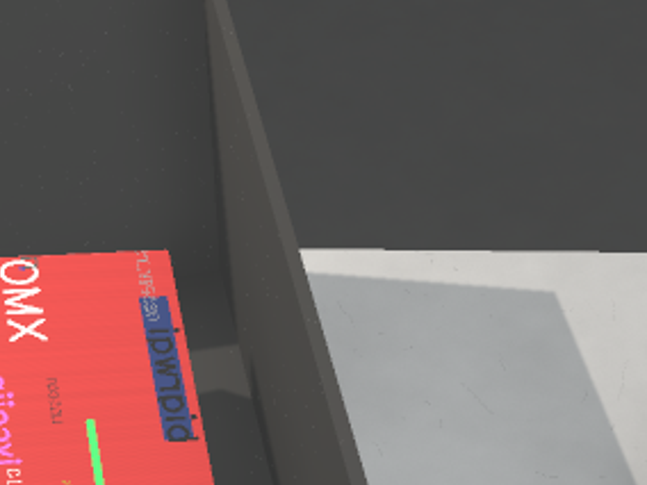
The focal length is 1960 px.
Between the surface at x=340, y=449 and the surface at x=390, y=133, the greater distance from the camera belongs to the surface at x=390, y=133.
Relative to the camera, the surface at x=190, y=329 sits at a depth of 0.84 m.
Along the viewing axis, the surface at x=210, y=390 lies beyond the surface at x=206, y=467 by 0.11 m.
The 3D distance between the surface at x=390, y=133 and the surface at x=210, y=390 comes to 1.47 m.
Measured point to point, the surface at x=340, y=449 and the surface at x=206, y=467 are 0.14 m apart.
The surface at x=383, y=472 has a depth from the camera of 0.79 m.
The depth at the surface at x=85, y=92 is 0.79 m.
The straight-line distance between the surface at x=85, y=92 and the surface at x=190, y=329 is 0.12 m.
